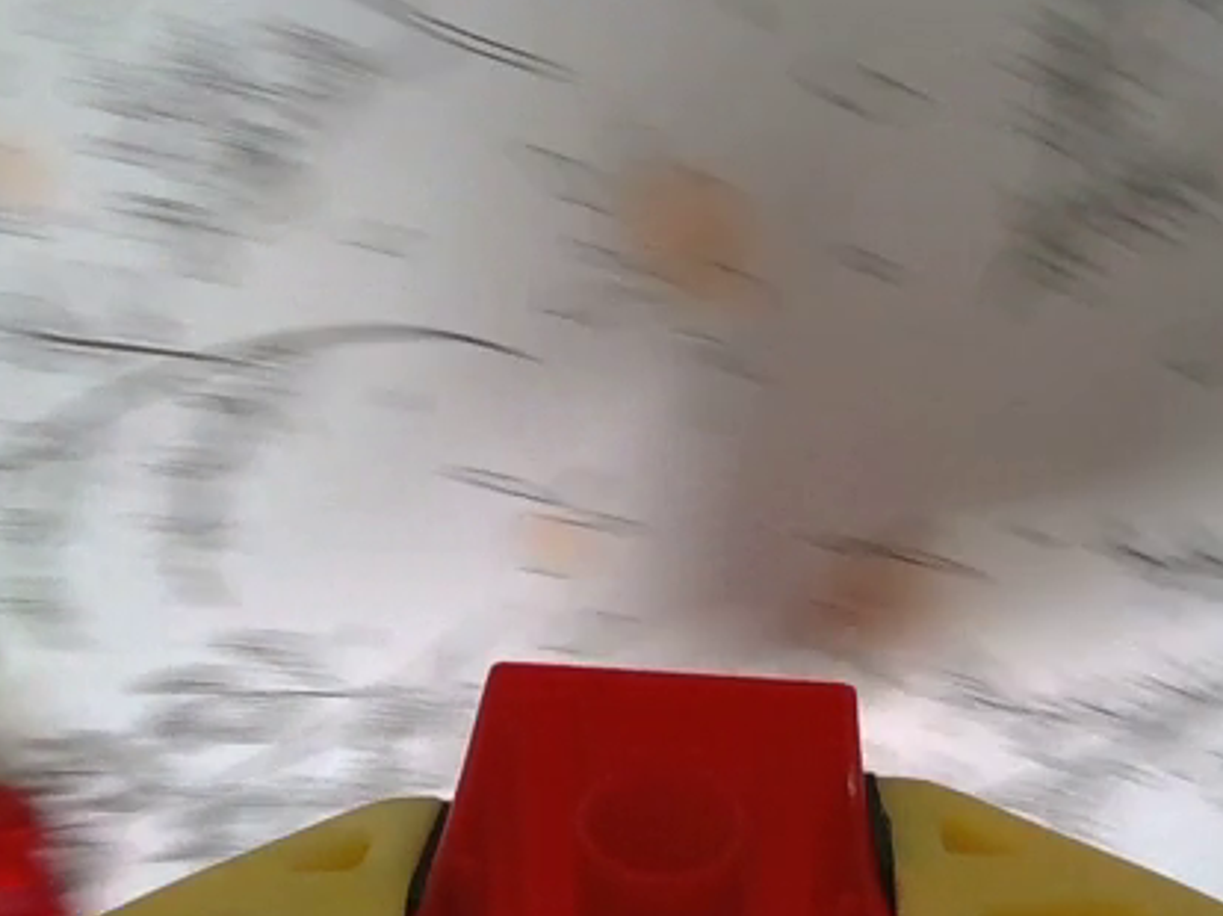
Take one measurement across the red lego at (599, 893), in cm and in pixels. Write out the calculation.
Real size ≈ 2.9 cm
Edges: (423, 893), (884, 893)
Size in pixels = 884 - 423 = 461 px
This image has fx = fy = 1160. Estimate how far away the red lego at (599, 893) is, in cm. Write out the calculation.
Distance = focal length * real size / size in pixels = 1160 * 2.9 / 461 = 7.3 cm
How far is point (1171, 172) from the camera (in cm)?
11.1
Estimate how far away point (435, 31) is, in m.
0.129
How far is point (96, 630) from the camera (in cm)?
16.8
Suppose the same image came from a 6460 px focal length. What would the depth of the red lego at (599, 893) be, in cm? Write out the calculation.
Distance = focal length * real size / size in pixels = 6460 * 2.9 / 461 = 40.6 cm
